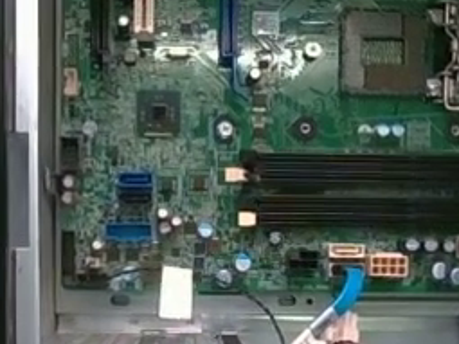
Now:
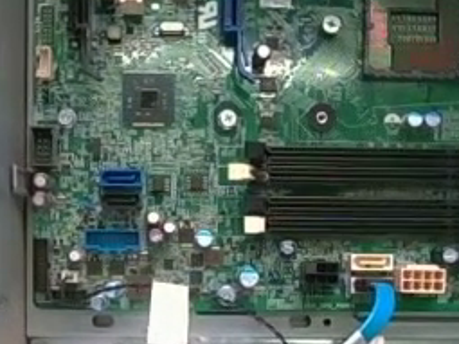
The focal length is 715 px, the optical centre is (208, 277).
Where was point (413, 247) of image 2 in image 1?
[381, 238]
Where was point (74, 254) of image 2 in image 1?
[96, 244]
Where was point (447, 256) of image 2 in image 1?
[409, 245]
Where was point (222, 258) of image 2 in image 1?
[220, 247]
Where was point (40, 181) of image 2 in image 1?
[68, 182]
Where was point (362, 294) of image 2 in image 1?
[338, 277]
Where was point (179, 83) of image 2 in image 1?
[184, 99]
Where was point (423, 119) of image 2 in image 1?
[390, 130]
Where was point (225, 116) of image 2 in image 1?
[223, 127]
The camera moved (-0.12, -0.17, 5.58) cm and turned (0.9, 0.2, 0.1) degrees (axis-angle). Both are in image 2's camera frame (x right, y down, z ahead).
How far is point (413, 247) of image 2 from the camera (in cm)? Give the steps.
Same point in image 1: (381, 238)
Lens distortion: small
Without the rotation = (381, 238) rotated by (-0.9, -0.2, -0.1) degrees = (378, 249)
Parallax in x = 378 - 413 = -35 px
Pixels from centre = 378 - 208 = 170 px
Depth = (focal length * move right - pixels from centre * move ahead) / parallax = (715 * (-0.12) - 170 * 5.58) / (-35) = (-85.8 - 948.6) / (-35) = -1034.4 / (-35) = 29.6 cm
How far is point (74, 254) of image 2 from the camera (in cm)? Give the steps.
Same point in image 1: (96, 244)
Lens distortion: small
Without the rotation = (96, 244) rotated by (-0.9, -0.2, -0.1) degrees = (93, 255)
Parallax in x = 93 - 74 = 19 px
Pixels from centre = 93 - 208 = -115 px
Depth = (focal length * move right - pixels from centre * move ahead) / parallax = (715 * (-0.12) - (-115) * 5.58) / 19 = (-85.8 - (-641.7)) / 19 = 555.9 / 19 = 29.3 cm
